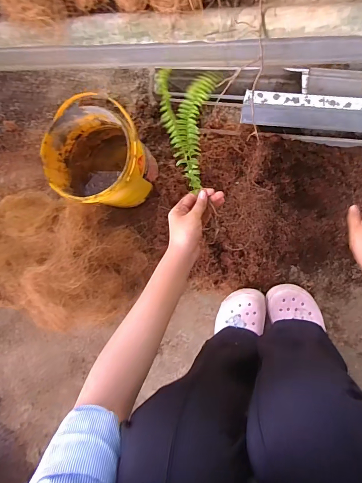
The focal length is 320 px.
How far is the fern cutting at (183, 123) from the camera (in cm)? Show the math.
Edge pixels: (210, 73), (191, 191)
Physical size ≈ 19.9 cm
Size in the image = √((210 - 191)² + (191 - 73)²) = 120 px
Depth = focal length × physical size / size in the image = 320 × 19.9 / 120 = 53.1 cm
